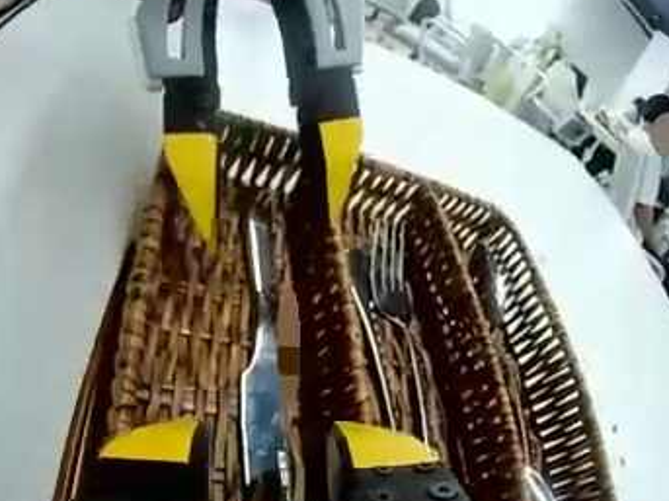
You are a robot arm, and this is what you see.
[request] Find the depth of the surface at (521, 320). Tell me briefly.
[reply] About 0.28 m.
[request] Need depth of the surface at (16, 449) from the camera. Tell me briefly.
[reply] 0.11 m, roughly.
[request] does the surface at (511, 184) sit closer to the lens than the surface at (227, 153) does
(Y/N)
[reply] N
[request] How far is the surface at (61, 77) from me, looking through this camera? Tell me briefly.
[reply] 0.25 m.
